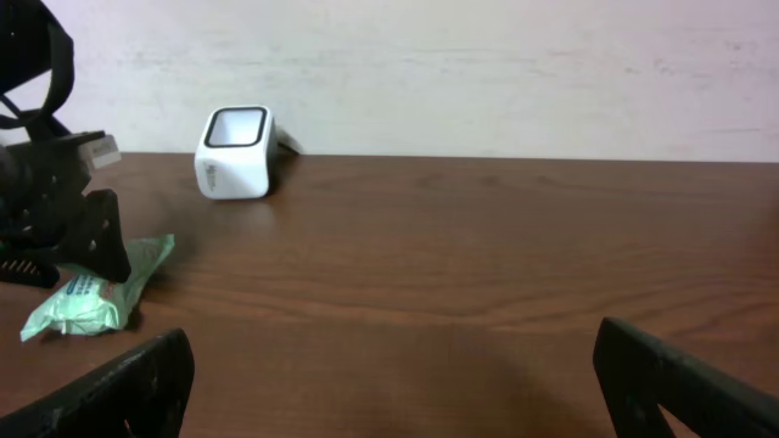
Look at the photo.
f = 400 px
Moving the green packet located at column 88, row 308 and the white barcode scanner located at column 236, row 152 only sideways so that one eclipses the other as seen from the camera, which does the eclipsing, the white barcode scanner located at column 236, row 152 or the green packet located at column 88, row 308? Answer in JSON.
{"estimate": "the green packet"}

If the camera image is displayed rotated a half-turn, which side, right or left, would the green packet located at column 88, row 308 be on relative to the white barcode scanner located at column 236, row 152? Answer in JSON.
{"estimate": "right"}

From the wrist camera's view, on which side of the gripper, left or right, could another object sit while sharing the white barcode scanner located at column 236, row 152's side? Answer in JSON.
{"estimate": "left"}

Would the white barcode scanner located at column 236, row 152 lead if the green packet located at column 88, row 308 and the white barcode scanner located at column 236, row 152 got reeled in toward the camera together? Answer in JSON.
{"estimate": "no"}

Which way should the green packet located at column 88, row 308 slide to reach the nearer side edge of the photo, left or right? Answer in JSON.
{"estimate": "left"}

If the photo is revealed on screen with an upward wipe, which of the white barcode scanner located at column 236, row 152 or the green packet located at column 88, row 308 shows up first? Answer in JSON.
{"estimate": "the green packet"}

